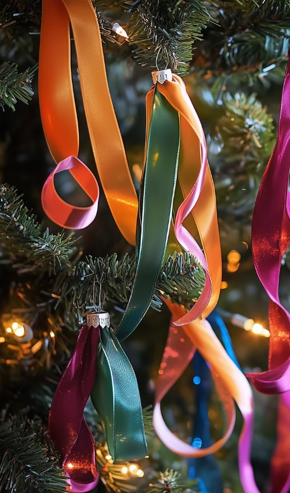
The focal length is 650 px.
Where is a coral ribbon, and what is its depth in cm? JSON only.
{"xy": [195, 196], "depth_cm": 53.6}
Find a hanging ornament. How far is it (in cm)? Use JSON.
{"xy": [73, 408], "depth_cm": 54.9}
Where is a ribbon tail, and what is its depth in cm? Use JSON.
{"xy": [153, 207], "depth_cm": 53.4}
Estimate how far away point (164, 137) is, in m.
0.546
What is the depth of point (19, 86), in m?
0.557
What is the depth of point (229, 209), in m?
0.731
